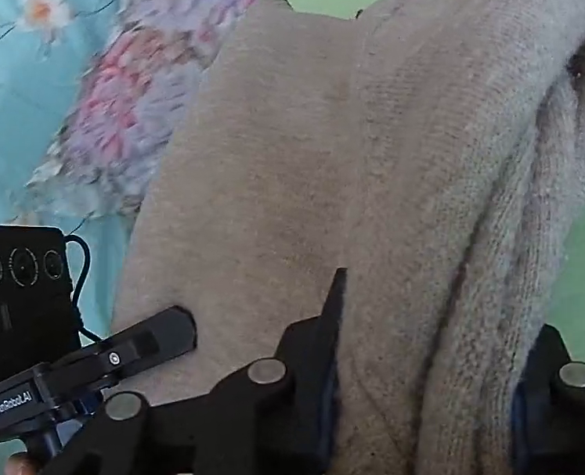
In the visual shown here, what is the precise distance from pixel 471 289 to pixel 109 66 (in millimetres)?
671

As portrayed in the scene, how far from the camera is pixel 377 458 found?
0.274 feet

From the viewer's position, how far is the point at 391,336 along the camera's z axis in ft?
0.285

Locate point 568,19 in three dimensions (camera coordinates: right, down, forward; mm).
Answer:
(57, -46, 82)

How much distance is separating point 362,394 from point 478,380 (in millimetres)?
21

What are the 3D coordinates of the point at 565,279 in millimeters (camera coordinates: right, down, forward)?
(101, 19, 161)

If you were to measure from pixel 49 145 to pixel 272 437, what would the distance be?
696 millimetres

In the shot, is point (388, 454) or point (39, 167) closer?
point (388, 454)

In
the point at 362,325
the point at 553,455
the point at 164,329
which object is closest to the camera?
the point at 553,455

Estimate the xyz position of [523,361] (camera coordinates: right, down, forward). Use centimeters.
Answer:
(4.0, 2.4, 7.9)

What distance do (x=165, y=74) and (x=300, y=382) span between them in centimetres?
63.6

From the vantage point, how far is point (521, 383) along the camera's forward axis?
0.078 meters

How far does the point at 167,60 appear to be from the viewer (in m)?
0.642

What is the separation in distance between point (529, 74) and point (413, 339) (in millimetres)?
55

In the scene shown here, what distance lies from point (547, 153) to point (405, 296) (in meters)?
0.039

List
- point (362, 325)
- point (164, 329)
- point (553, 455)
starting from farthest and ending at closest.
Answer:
point (164, 329)
point (362, 325)
point (553, 455)

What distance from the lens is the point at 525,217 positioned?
0.083 metres

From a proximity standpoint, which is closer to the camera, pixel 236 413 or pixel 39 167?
pixel 236 413

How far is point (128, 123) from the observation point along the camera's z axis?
0.642m

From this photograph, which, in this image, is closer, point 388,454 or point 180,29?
point 388,454

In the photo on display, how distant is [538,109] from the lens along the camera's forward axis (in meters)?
0.084

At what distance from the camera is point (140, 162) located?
2.173 ft

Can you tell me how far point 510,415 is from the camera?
0.250 feet
